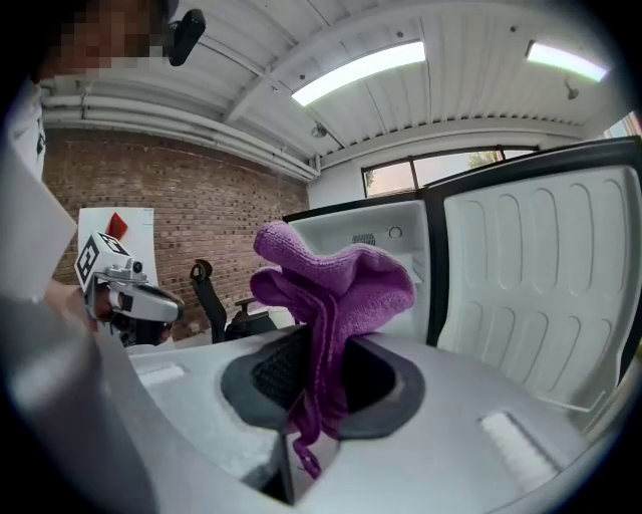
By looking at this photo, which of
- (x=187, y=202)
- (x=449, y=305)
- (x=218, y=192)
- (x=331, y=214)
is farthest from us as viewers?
(x=218, y=192)

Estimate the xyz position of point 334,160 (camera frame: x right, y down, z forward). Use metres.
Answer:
(0.167, -1.670, 2.429)

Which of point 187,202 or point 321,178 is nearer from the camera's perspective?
point 187,202

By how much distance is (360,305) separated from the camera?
0.091 m

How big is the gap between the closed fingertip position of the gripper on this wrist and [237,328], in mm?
1285

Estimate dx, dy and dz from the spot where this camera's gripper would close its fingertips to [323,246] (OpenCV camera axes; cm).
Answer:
(0.1, -8.7, 52.0)

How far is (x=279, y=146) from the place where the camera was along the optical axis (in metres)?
1.946

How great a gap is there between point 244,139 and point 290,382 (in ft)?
6.844

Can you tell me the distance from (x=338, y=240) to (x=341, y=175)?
7.853 ft

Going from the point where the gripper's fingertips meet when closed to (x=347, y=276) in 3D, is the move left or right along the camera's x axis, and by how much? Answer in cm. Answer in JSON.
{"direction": "right", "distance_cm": 2.1}

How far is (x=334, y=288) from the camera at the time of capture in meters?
0.092

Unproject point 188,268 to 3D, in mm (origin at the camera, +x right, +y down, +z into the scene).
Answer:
(-1380, 141, 1221)

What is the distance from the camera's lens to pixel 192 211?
1253 millimetres

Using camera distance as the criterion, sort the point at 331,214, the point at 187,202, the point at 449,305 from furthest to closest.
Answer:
the point at 187,202
the point at 331,214
the point at 449,305

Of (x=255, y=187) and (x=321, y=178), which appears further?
(x=321, y=178)

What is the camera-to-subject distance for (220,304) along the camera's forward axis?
1.199 m

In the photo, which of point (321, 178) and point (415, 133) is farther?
point (321, 178)

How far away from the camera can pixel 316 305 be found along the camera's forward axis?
9.2cm

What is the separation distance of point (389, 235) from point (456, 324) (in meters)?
0.363

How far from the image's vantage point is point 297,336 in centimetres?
8.5

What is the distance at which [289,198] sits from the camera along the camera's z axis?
2460mm

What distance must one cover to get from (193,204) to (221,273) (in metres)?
0.820

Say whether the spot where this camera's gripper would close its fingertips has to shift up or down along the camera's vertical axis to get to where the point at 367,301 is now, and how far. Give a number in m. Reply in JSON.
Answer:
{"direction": "up", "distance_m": 0.023}

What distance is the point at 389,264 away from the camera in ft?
0.307

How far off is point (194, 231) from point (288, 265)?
71.17 inches

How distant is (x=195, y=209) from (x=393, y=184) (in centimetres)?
283.5

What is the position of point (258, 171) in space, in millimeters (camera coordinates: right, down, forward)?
(-965, -1206, 1932)
